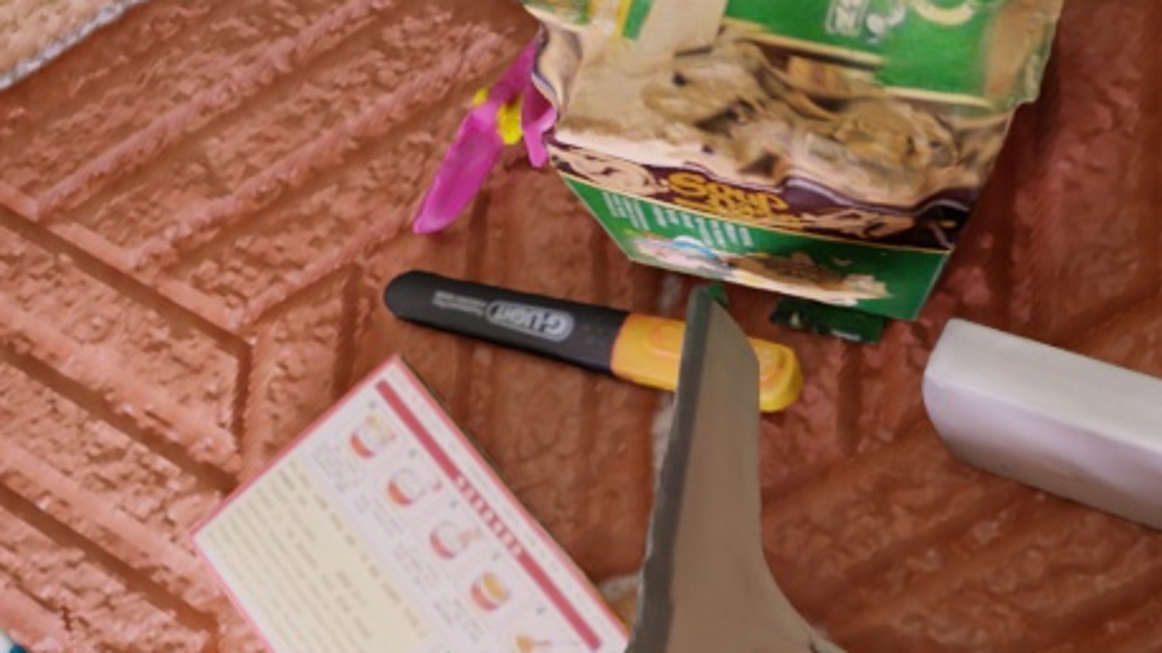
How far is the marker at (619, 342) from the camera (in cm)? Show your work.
Opposite edges: (384, 300), (802, 382)
Real size across the line of sight ≈ 11.4 cm
Size in pixels = √((802 - 384)² + (382 - 300)²) = 426 px
Focal length ≈ 2320 px
Distance from the camera = focal length × real size / size in pixels = 2320 × 11.4 / 426 = 62.1 cm
